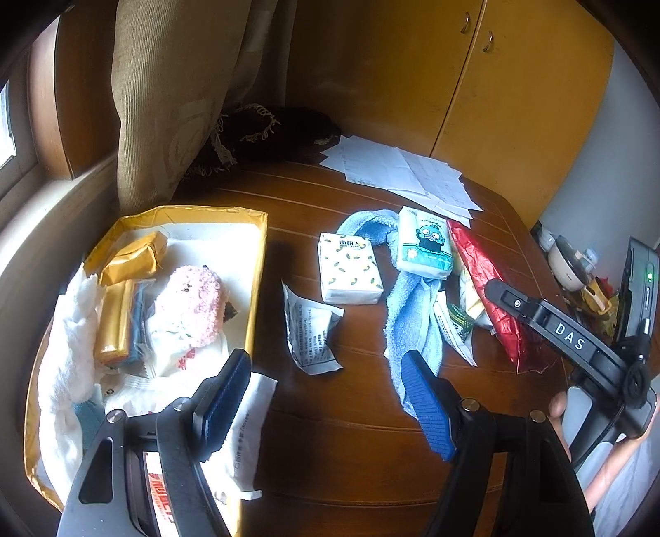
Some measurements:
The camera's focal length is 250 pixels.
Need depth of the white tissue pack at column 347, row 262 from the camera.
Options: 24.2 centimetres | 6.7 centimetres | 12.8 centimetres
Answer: 24.2 centimetres
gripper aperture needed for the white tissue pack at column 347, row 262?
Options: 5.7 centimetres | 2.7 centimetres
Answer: 5.7 centimetres
